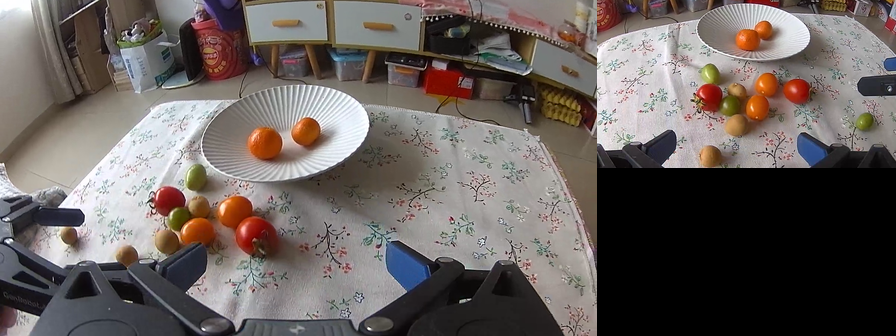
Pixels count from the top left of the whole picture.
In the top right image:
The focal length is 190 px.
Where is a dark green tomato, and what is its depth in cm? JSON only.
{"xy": [730, 105], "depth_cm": 23.7}
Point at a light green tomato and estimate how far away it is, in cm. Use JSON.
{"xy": [711, 73], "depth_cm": 27.3}
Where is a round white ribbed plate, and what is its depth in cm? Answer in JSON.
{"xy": [717, 27], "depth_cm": 35.3}
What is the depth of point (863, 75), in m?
0.32
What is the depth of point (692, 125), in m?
0.24
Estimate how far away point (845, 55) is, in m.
0.36
